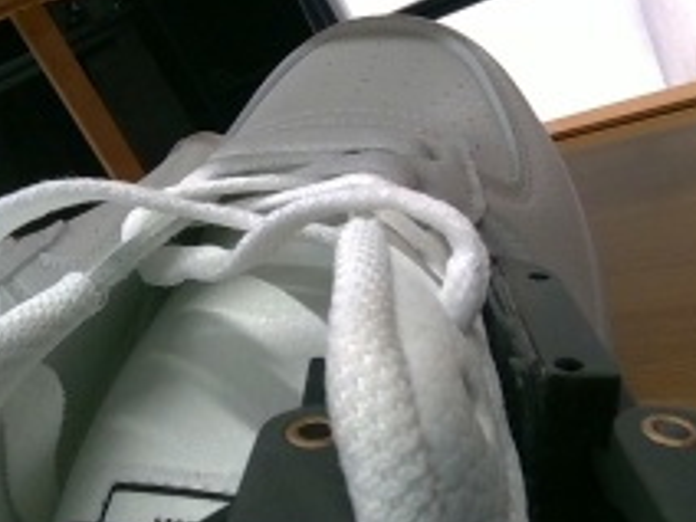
the surface at (415, 323) depth estimate (centimeters) = 7.9
the surface at (503, 106) distance from viewpoint (centimeters) = 16.6
the surface at (691, 517) vs the surface at (123, 231) nearer camera = surface at (691, 517)
d(the surface at (64, 490), the surface at (73, 129)) (centimeters) = 140.0
the surface at (83, 165) depth estimate (centimeters) = 142.2
